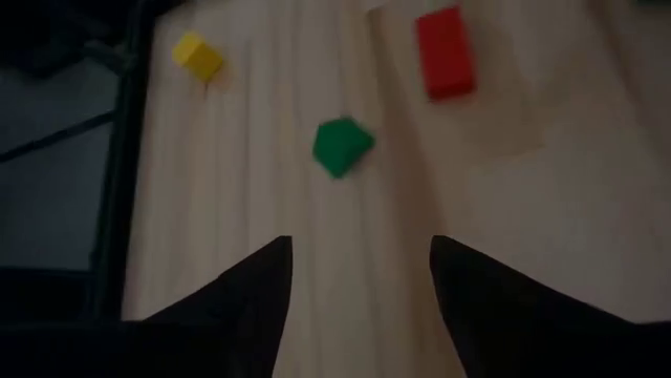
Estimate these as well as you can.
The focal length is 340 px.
**Shifting the yellow cube at (197, 55) which way, left or right in the camera view, would widen the horizontal gap between it and the green cube at (341, 147)?**
left

**Reading the objects left to right like words in a sentence, does the red block at (444, 51) come after or before the green cube at (341, 147)?**
after

**If the red block at (444, 51) tows the yellow cube at (197, 55) behind it, which way is the pair heading in the image, right or left?**
right

